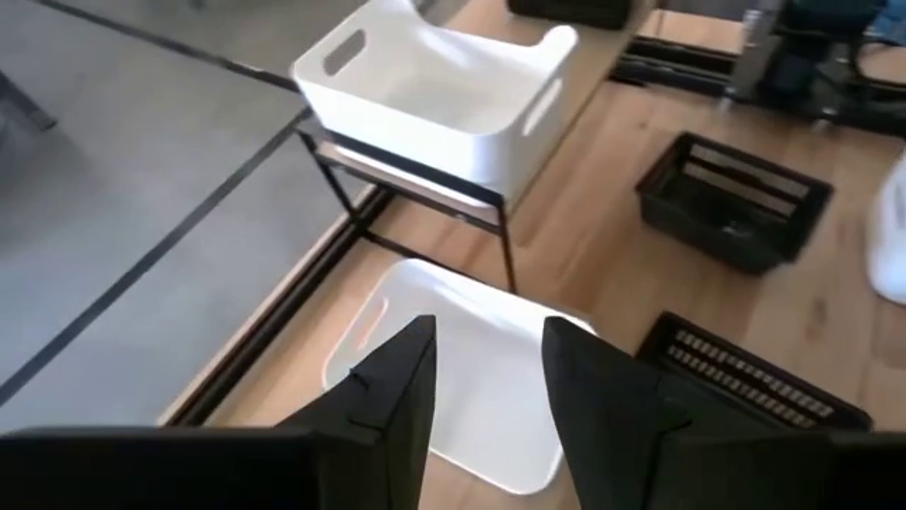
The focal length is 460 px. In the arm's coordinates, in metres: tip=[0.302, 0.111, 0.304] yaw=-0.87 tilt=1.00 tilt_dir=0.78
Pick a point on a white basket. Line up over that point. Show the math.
White basket: pixel (467, 370)
Where the gripper would land: below the image
Gap right in the image ≈ -0.043 m
Gap up in the image ≈ 0.128 m
Image right, in the arm's axes = (cos(yaw), sin(yaw)) = (cos(-0.87), sin(-0.87)) = (0.645, -0.764)
Image up, in the arm's axes = (-sin(yaw), cos(yaw)) = (0.764, 0.645)
Move = gap right × image right + gap up × image up = -0.043 × (0.645, -0.764) + 0.128 × (0.764, 0.645) = (0.070, 0.115) m
Target = tip + move = (0.302, 0.111) + (0.070, 0.115) = (0.372, 0.226) m
Length of the move = √(0.070² + 0.115²) = 0.135 m
Lined up already (within 0.02 m)? 0.135 ≥ 0.02, so no
